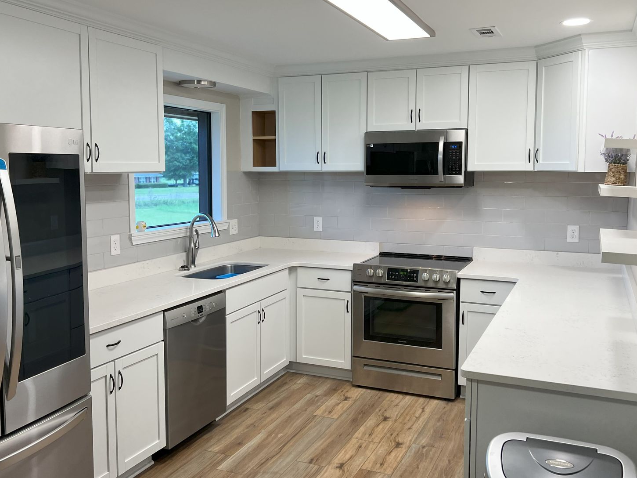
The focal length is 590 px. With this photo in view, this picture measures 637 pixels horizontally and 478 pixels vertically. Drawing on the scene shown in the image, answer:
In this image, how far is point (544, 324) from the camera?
2695mm

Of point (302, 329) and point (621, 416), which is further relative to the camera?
point (302, 329)

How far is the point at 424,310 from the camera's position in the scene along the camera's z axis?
4.07 m

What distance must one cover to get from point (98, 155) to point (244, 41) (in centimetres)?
123

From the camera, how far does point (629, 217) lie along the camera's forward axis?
3817 mm

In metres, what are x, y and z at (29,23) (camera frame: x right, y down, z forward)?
(-1.29, -0.96, 2.60)

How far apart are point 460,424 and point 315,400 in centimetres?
98

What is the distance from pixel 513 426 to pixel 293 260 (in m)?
2.58

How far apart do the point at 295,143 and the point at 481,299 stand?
1.88 metres

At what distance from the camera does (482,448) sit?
7.04 ft

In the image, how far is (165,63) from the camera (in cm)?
349

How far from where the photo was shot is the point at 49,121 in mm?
2714

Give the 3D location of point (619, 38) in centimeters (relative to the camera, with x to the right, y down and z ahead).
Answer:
(181, -121, 347)

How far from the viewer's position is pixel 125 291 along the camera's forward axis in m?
3.35

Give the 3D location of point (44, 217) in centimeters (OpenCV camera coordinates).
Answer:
(-97, -8, 208)

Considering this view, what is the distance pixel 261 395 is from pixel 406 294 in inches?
48.6

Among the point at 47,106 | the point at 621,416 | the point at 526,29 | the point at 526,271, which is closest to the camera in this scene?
the point at 621,416

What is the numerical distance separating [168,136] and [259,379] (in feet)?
6.00

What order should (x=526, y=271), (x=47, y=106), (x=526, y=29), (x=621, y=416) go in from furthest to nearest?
(x=526, y=271), (x=526, y=29), (x=47, y=106), (x=621, y=416)

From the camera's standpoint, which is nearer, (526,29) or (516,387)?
(516,387)

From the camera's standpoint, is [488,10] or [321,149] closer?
[488,10]

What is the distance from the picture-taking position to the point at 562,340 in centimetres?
245

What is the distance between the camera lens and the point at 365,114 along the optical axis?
4399 millimetres
